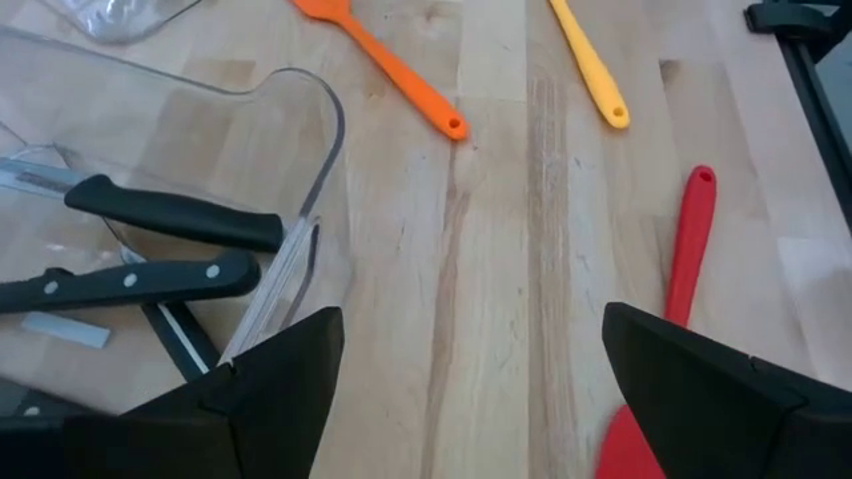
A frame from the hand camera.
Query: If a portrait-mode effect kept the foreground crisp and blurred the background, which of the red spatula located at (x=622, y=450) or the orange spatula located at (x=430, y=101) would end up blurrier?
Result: the orange spatula
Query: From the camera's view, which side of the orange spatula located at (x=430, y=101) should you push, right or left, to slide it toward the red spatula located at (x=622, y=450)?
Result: left
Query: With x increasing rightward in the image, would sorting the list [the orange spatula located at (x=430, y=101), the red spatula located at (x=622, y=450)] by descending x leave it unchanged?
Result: no
